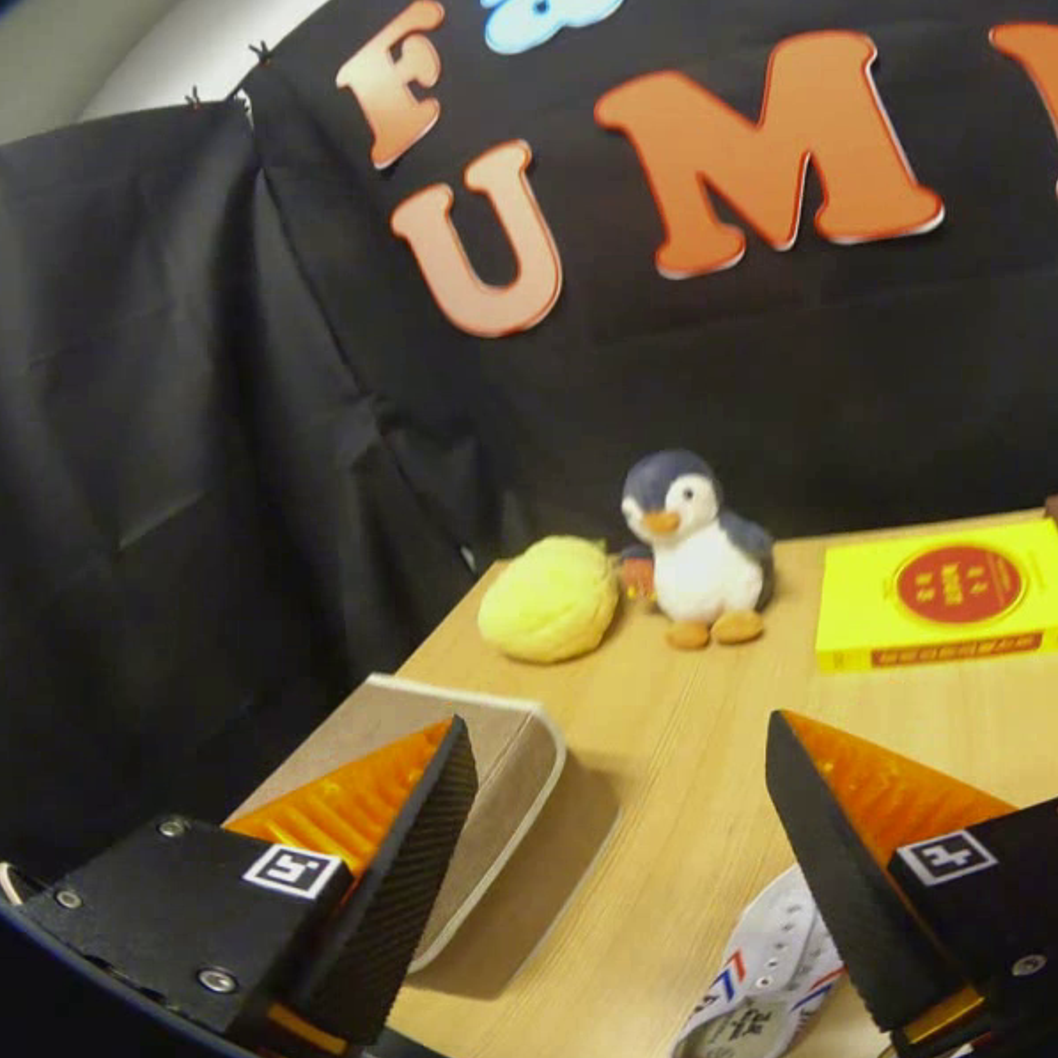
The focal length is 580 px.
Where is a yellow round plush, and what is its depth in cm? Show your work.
Pixel: (550, 599)
Edges: (489, 586), (614, 611)
Size in the image = √((614 − 489)² + (611 − 586)²) = 127 px
True size ≈ 14.7 cm
Distance = focal length × true size / size in the image = 580 × 14.7 / 127 = 67.1 cm
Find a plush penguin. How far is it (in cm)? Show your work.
Pixel: (707, 546)
Edges: (652, 564), (759, 526)
Size in the image = √((759 − 652)² + (564 − 526)²) = 114 px
True size ≈ 12.5 cm
Distance = focal length × true size / size in the image = 580 × 12.5 / 114 = 63.6 cm
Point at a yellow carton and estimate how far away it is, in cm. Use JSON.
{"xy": [943, 594], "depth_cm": 48.7}
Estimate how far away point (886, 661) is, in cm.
47.0
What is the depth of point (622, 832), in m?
0.410
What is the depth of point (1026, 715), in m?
0.355
